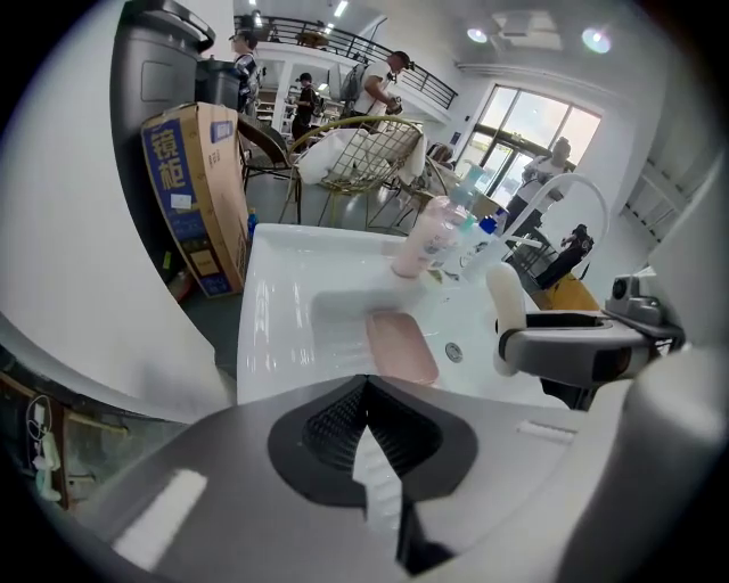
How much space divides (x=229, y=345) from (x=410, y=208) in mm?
1670

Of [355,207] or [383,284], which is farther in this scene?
[355,207]

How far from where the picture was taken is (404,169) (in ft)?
2.000

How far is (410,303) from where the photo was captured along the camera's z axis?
1.008ft

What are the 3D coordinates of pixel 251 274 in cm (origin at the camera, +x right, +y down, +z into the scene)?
(-12.7, -2.0, 17.3)

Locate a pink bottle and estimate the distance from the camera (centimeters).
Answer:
(423,240), 23.0 centimeters

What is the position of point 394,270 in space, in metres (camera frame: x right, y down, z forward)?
(0.052, -0.037, 0.289)

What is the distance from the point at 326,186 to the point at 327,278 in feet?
1.701

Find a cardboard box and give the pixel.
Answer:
[195, 195]

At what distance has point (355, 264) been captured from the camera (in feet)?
0.878

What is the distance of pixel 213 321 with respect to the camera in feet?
1.808

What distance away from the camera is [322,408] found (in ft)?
0.206

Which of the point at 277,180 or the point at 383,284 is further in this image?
the point at 277,180

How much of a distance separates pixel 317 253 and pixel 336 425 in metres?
0.226

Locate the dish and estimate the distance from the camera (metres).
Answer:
[400, 345], 0.230 metres

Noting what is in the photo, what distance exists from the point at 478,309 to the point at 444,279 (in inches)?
9.48

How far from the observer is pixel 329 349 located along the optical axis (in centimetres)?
21.6

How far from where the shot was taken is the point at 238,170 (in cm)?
67.1

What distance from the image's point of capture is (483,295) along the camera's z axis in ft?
1.393

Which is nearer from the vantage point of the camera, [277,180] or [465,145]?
[277,180]
